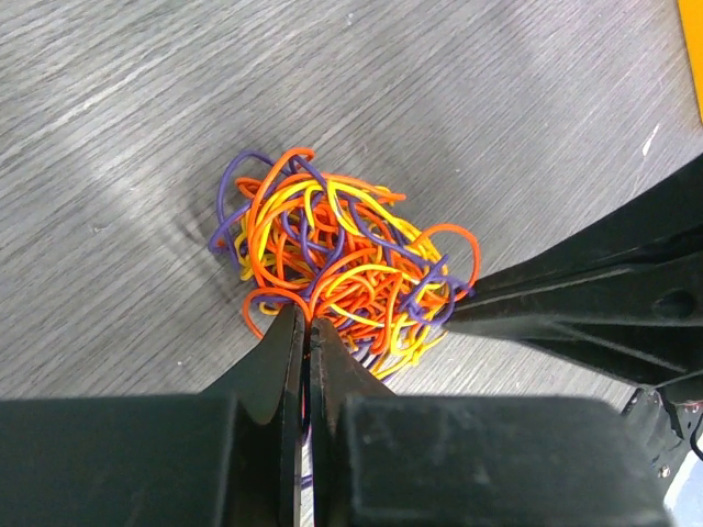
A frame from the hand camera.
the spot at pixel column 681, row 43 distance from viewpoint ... 33.0 cm.
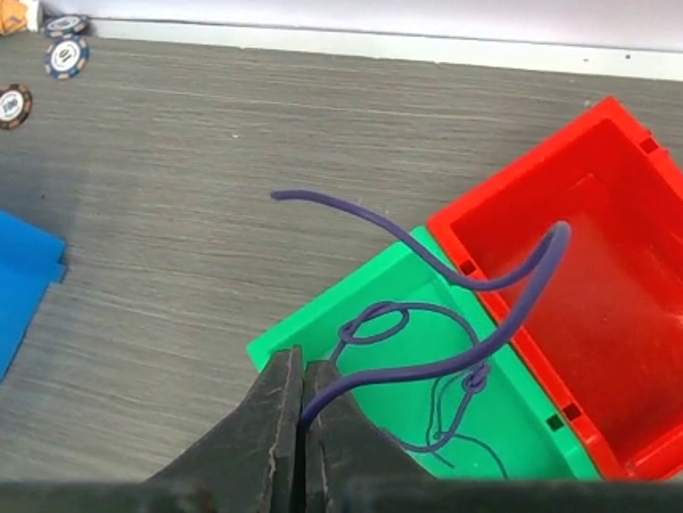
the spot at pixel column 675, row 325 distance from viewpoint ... 40.8 cm.
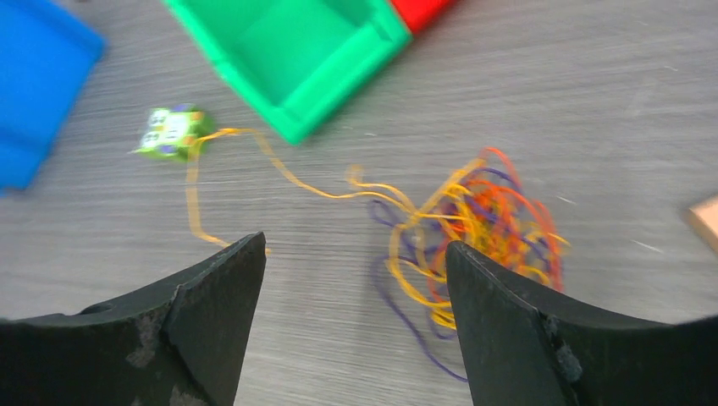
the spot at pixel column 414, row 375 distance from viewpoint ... 22.3 cm.
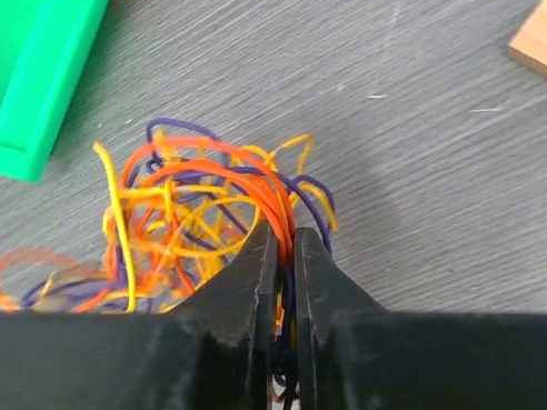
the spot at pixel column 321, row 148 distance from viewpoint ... 22.8 cm.
